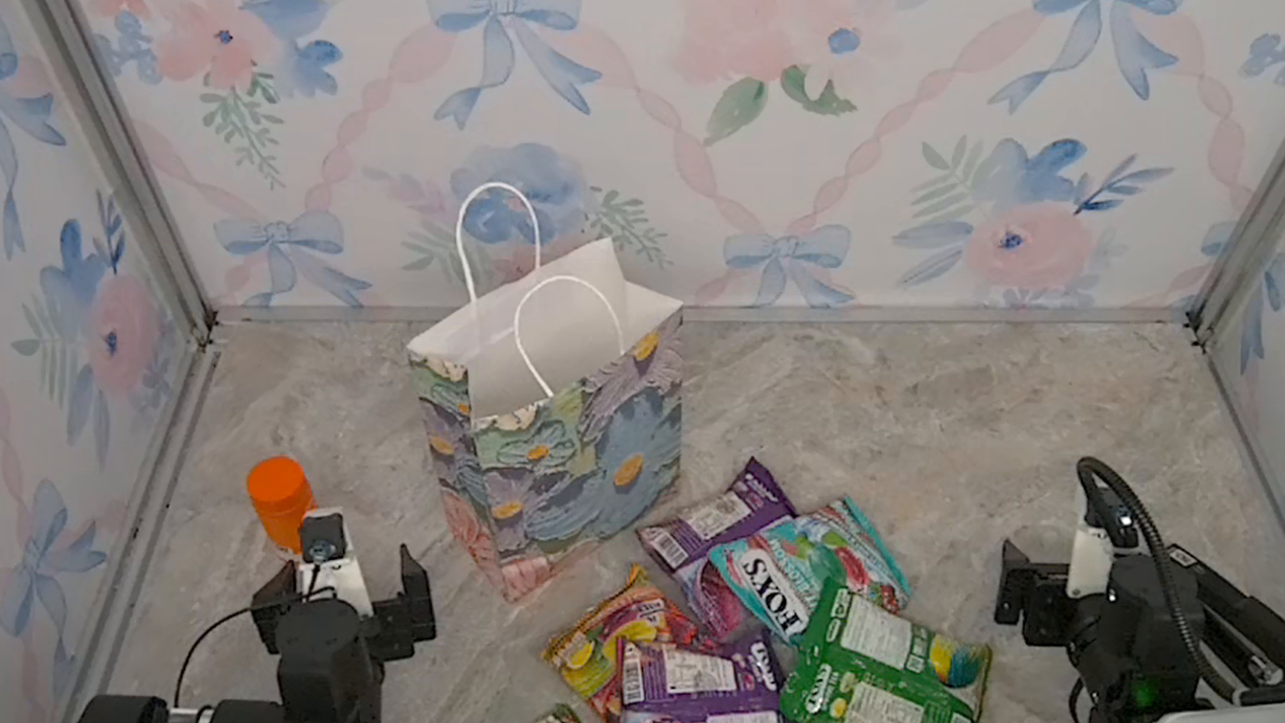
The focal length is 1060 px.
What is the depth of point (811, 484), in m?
1.09
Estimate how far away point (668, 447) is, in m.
0.99
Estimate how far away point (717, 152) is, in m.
1.11
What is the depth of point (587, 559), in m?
1.02
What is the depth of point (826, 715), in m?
0.90
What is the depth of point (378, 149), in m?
1.10
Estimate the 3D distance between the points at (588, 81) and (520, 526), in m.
0.45
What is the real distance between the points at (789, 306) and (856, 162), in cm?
20.9
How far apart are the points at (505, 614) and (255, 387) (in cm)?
40.9
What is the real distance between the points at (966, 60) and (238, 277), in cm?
83.5
